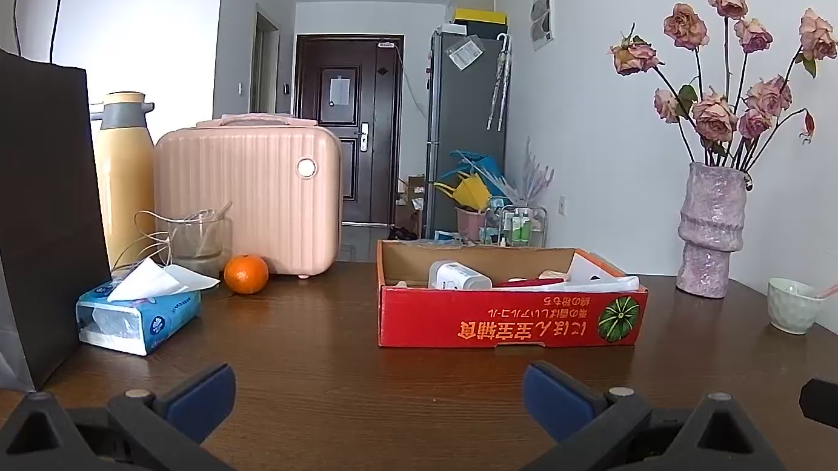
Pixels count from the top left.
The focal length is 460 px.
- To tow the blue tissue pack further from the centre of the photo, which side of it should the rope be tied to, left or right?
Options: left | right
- left
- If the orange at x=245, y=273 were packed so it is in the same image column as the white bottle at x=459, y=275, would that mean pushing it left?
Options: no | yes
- no
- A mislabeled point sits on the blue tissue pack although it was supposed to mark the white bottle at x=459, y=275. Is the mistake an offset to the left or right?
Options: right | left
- left
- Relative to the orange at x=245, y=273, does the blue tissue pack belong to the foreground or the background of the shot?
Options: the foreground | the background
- the foreground
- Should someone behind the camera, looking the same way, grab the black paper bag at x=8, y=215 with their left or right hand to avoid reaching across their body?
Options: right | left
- left
